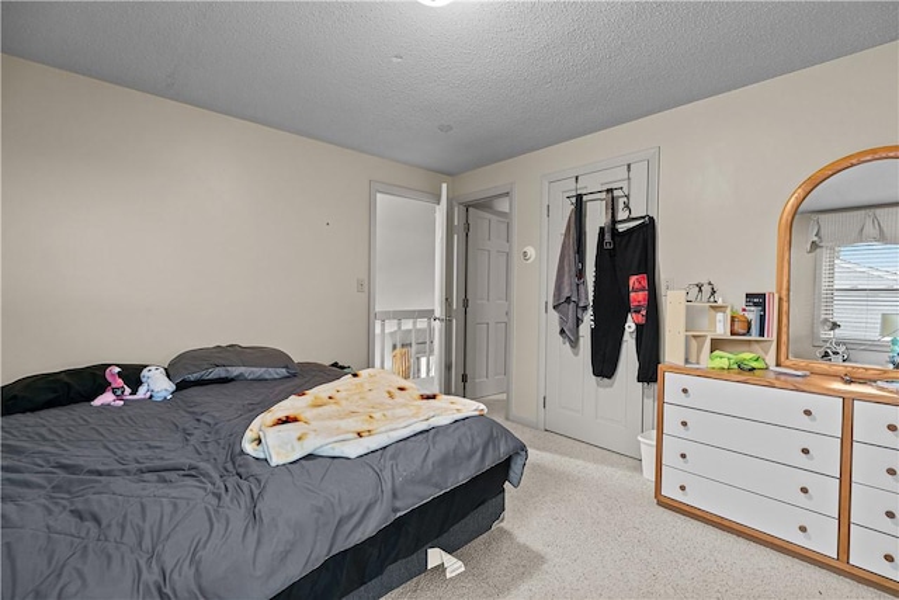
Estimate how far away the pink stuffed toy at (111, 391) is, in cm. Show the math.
Edge pixels: (112, 365), (112, 406)
Physical span ≈ 21.8 cm
Apparent span = 406 − 365 = 41 px
Focal length ≈ 420 px
Depth = focal length × physical span ÷ apparent span = 420 × 21.8 ÷ 41 = 223.3 cm
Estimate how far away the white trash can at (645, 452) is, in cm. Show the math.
Edge pixels: (648, 430), (648, 480)
Physical span ≈ 32.5 cm
Apparent span = 480 − 430 = 50 px
Depth = focal length × physical span ÷ apparent span = 420 × 32.5 ÷ 50 = 273.0 cm
